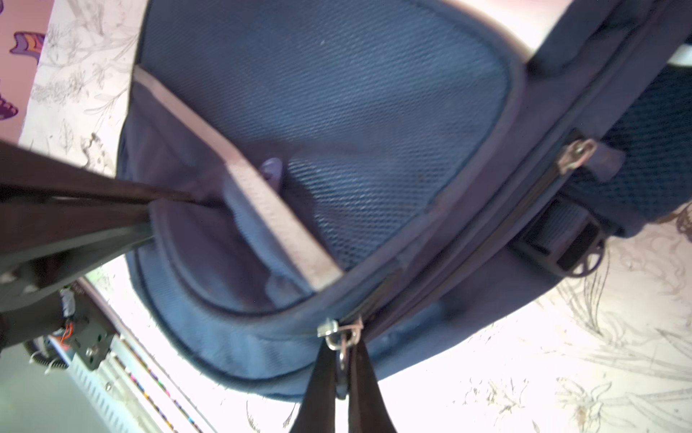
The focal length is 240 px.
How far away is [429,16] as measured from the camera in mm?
88

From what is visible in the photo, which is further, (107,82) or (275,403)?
(107,82)

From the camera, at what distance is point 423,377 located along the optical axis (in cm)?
20.3

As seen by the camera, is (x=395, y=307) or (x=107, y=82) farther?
(x=107, y=82)

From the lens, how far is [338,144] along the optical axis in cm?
9.4

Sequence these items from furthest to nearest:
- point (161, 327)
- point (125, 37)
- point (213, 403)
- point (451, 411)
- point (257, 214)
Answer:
point (125, 37), point (213, 403), point (451, 411), point (161, 327), point (257, 214)

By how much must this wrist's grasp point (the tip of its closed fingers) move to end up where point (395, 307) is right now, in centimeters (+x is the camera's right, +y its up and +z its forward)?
(2.4, 1.3, 0.5)

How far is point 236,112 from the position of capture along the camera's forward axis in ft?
0.413

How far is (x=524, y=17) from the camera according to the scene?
8.1 centimetres

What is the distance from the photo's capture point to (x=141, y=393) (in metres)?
0.314

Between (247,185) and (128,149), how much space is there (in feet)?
0.401

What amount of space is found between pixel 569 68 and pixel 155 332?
429 millimetres

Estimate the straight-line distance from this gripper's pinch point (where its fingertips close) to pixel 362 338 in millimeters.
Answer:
11

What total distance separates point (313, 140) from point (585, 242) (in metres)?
0.133

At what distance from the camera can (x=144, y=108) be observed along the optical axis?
0.155 meters

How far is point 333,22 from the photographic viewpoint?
0.105m

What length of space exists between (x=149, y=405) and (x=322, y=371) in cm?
38.1

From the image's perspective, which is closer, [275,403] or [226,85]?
[226,85]

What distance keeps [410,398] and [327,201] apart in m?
0.203

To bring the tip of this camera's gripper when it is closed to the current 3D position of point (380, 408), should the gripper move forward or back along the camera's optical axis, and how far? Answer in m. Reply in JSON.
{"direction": "back", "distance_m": 0.032}

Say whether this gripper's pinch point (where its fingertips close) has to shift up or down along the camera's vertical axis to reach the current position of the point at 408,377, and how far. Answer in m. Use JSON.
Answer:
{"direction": "down", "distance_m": 0.082}

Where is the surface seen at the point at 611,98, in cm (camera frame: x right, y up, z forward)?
(10.0, 3.9, 8.9)

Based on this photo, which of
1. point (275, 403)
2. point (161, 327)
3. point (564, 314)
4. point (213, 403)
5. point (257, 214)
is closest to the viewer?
point (257, 214)

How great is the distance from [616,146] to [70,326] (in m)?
0.575

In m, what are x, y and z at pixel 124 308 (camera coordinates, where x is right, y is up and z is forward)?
(-0.286, -0.122, 0.324)

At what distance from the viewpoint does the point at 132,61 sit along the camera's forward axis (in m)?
0.315

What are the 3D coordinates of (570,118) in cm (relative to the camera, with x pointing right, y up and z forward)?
(8.4, 3.1, 8.8)
